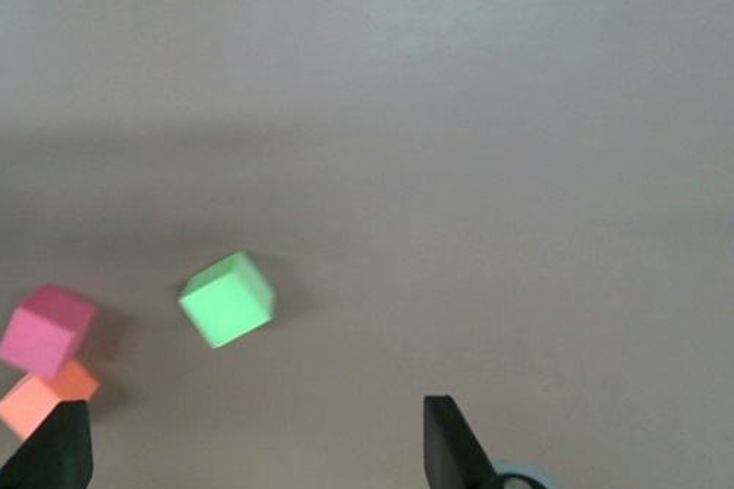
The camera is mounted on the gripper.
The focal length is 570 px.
Input: What's the remaining forward stroke to the green block at pixel (226, 299)? (Unit: cm)
Output: 35.3 centimetres.
Input: Straight-line distance, gripper fingertips to the pink block at pixel (47, 328)? (Unit: cm)
Output: 44.5 centimetres.
Input: What lateral correction lines the TCP up with the green block at pixel (226, 299)? (Unit: cm)
Output: Left 5.1 centimetres.
